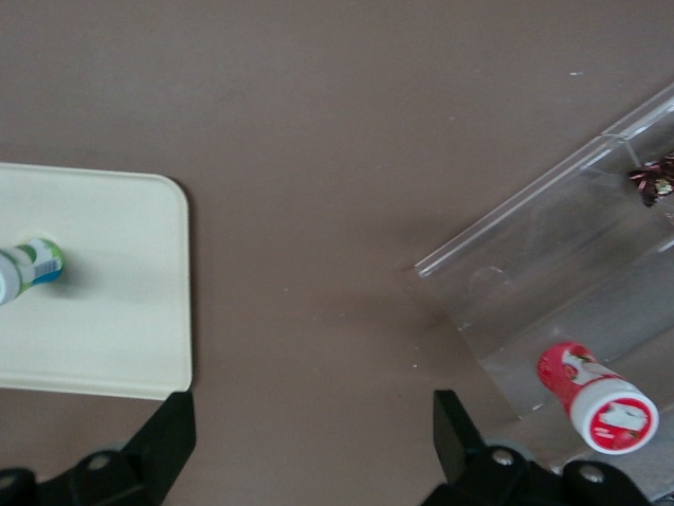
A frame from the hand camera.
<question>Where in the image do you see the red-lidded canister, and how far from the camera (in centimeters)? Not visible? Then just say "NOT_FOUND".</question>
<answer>597,398, 29.4 centimetres</answer>
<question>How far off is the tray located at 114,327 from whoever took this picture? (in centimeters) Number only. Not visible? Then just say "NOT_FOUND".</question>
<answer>47.7</answer>
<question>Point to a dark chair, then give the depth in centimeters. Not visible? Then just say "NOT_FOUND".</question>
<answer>NOT_FOUND</answer>
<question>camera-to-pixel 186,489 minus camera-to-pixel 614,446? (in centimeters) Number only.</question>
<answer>23.4</answer>
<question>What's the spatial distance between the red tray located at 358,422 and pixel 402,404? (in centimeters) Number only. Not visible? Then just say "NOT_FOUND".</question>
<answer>NOT_FOUND</answer>
